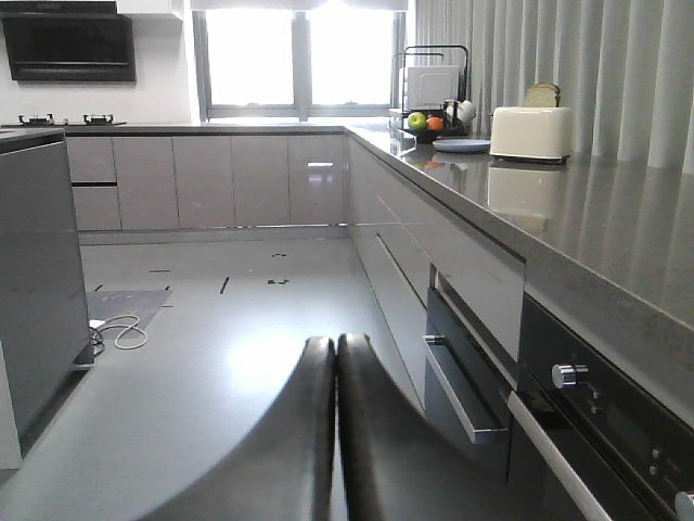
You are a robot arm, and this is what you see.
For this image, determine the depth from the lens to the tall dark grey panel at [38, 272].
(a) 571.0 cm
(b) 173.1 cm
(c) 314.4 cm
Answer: (b)
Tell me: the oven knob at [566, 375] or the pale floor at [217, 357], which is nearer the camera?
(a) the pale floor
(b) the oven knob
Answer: (b)
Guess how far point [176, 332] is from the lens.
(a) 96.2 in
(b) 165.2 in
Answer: (a)
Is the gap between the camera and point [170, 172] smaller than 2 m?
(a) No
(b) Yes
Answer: (a)
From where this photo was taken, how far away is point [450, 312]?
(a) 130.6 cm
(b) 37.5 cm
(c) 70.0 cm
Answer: (a)
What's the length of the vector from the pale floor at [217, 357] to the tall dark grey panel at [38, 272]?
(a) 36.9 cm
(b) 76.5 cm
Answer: (b)
